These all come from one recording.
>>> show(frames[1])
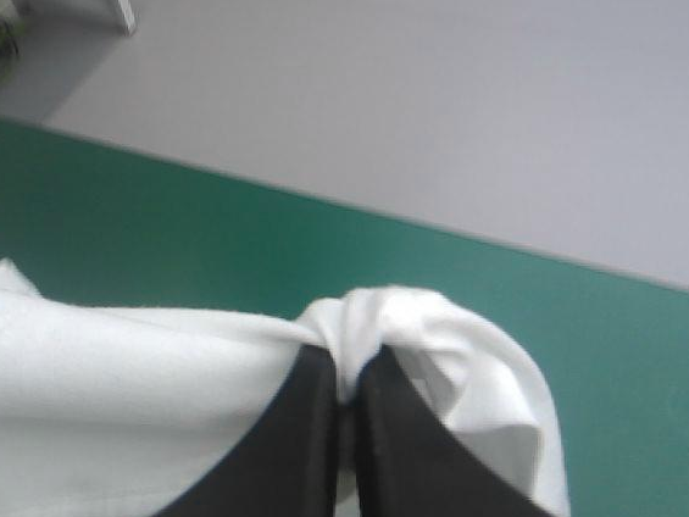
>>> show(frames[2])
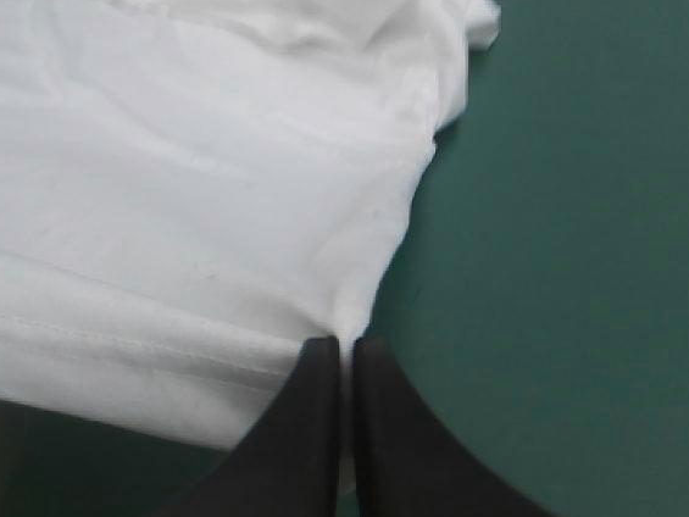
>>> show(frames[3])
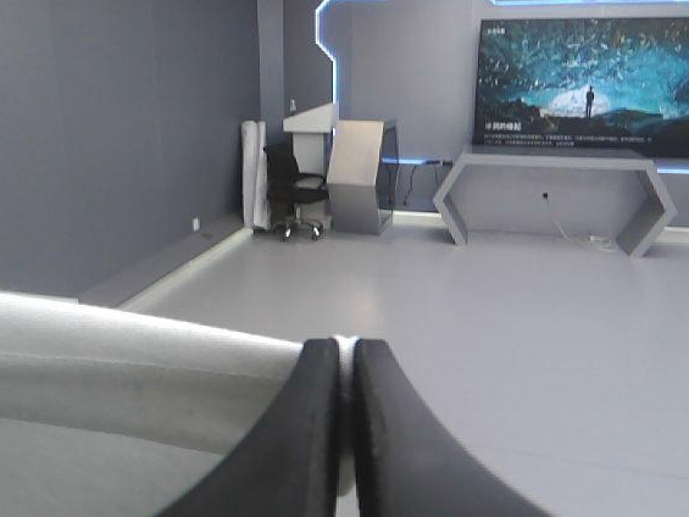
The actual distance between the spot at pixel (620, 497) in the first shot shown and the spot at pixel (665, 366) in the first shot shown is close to 14 centimeters.
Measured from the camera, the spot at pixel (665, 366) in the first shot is 59 centimeters away.
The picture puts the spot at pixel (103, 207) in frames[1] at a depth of 71 centimeters.
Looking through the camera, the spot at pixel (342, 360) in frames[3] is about 11 centimeters away.
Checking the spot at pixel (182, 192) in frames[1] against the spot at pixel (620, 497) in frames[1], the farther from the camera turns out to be the spot at pixel (182, 192) in frames[1].
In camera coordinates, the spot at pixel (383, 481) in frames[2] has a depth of 7 centimeters.
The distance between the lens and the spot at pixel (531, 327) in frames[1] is 62 centimeters.
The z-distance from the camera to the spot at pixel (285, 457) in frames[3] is 8 centimeters.
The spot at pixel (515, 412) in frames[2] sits 43 centimeters from the camera.
